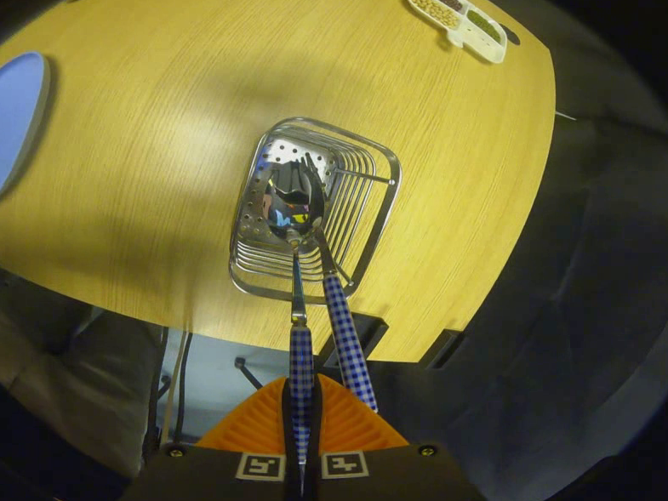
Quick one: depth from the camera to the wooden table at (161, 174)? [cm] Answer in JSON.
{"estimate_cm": 18.2}
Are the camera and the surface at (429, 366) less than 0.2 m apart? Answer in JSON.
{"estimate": false}
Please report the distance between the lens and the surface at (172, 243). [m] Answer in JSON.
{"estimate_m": 0.201}
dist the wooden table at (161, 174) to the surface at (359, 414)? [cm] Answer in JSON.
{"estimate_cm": 23.0}
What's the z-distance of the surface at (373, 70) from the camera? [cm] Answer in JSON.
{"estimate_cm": 19.7}
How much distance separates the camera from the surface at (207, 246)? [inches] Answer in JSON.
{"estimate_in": 8.4}
